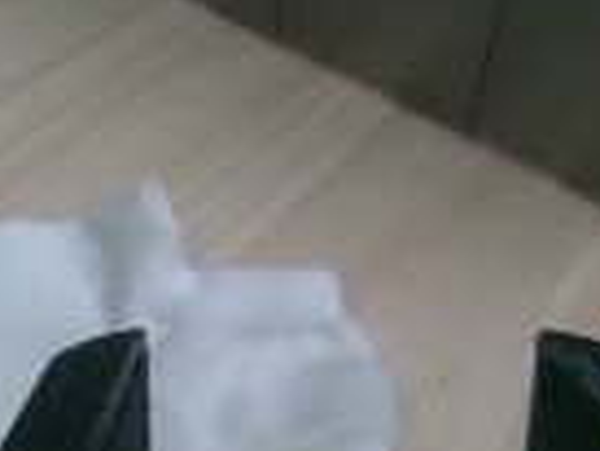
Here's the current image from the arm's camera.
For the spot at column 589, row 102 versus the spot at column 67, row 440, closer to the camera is the spot at column 67, row 440.
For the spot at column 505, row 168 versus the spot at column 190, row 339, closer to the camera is the spot at column 190, row 339.
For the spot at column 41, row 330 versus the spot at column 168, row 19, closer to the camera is the spot at column 41, row 330.
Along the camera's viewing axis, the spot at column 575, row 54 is 205 mm out.
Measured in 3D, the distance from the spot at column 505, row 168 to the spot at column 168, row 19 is 100 mm.
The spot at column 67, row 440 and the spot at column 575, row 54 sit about 158 mm from each other.
